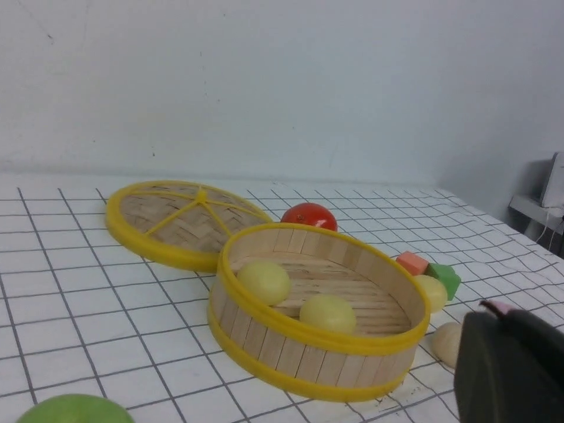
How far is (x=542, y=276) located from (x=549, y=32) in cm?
59.6

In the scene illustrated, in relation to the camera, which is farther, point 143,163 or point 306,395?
point 143,163

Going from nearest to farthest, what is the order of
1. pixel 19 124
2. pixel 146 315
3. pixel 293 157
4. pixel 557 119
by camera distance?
1. pixel 146 315
2. pixel 19 124
3. pixel 293 157
4. pixel 557 119

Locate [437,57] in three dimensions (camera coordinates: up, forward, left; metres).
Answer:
(0.299, 1.029, -0.302)

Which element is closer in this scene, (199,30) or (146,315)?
(146,315)

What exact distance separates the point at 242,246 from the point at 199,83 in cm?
33.8

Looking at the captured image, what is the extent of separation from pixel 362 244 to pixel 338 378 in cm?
19.9

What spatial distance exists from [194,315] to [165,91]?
384 mm

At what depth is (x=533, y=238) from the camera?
149.3cm

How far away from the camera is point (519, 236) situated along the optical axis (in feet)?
3.505

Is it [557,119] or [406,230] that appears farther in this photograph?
[557,119]

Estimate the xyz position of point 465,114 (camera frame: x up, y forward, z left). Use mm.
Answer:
(212, 1155, -400)

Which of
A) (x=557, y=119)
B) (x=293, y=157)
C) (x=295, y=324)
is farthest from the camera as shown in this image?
(x=557, y=119)

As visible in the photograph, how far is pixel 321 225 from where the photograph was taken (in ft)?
2.244

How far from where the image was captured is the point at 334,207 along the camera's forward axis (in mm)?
926

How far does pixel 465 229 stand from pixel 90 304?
0.736 meters

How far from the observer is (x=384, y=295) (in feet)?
1.924

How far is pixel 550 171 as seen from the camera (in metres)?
1.422

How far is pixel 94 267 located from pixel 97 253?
0.095ft

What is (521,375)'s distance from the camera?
90 mm

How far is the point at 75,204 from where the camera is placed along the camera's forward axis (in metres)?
0.676

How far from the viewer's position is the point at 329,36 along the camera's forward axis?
881mm

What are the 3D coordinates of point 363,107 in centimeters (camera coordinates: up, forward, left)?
(19.5, 99.3, -15.2)
